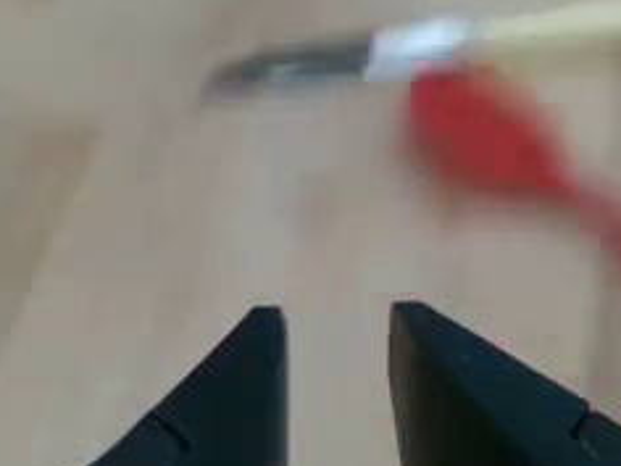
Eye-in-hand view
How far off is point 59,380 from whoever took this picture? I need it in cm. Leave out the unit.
27.3
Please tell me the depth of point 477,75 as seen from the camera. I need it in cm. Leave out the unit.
31.9
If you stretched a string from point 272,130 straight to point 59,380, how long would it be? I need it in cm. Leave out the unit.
11.9
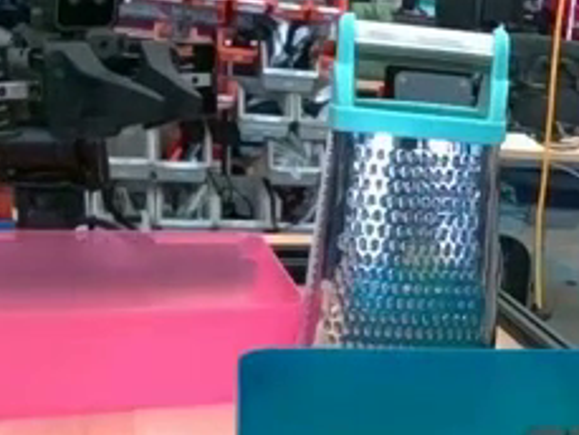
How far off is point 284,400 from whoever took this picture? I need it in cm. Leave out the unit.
45.2
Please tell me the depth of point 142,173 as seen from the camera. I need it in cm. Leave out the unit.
222.0
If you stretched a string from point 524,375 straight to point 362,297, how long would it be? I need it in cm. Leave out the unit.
12.8
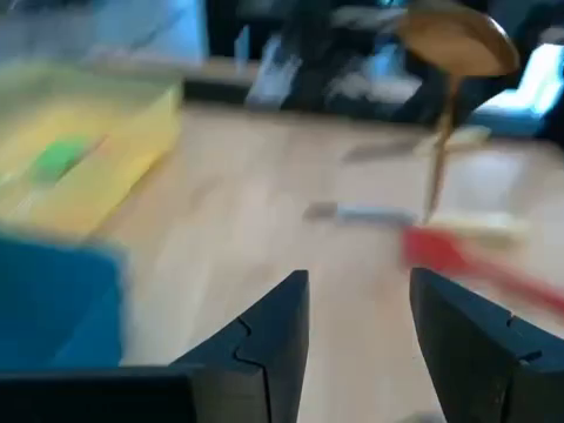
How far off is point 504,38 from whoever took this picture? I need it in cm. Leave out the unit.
16.9
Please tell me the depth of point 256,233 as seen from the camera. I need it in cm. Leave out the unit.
34.2
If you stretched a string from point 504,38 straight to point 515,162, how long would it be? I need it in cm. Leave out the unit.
35.6
